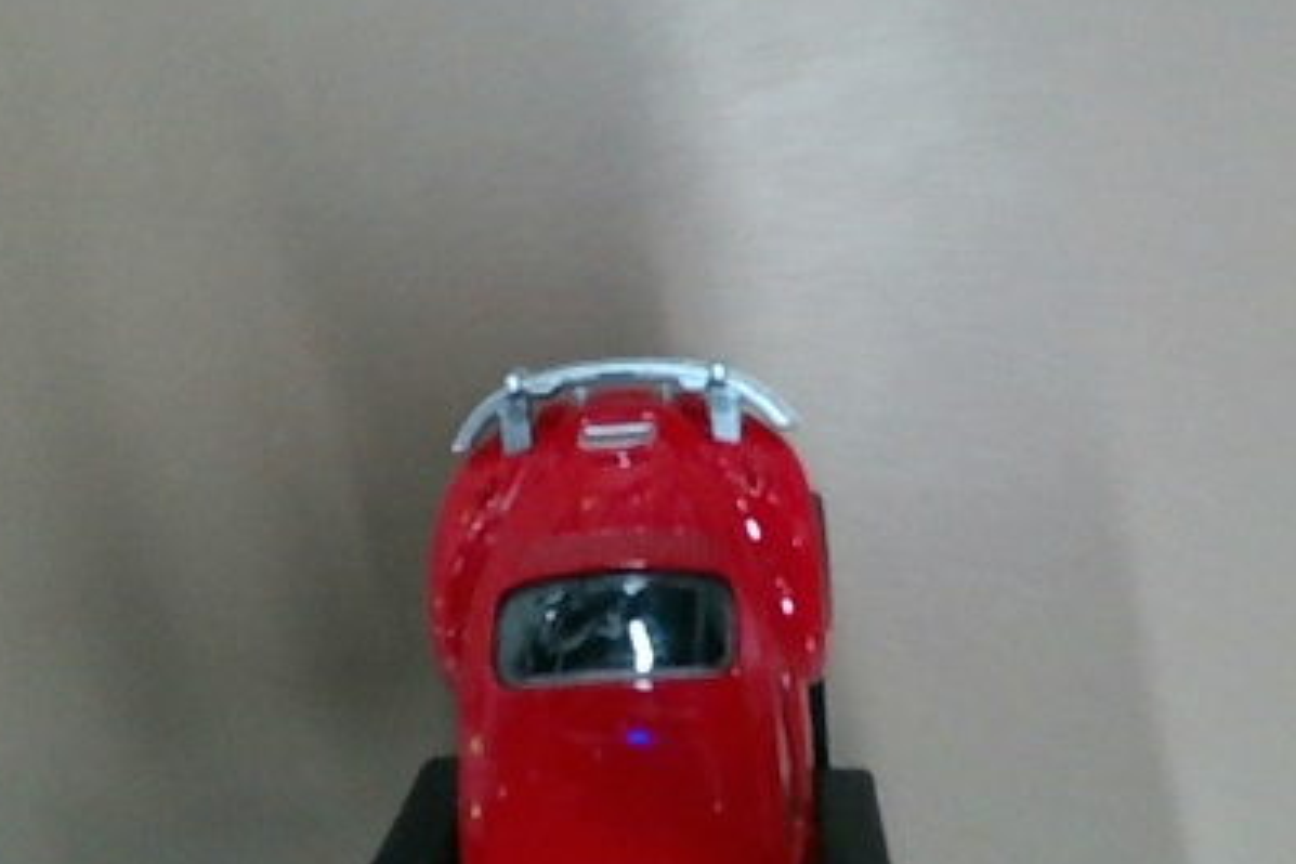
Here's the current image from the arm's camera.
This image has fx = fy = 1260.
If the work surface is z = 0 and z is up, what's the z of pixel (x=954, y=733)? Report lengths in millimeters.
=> 0
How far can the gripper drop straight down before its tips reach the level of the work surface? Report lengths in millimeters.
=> 50
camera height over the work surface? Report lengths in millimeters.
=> 203
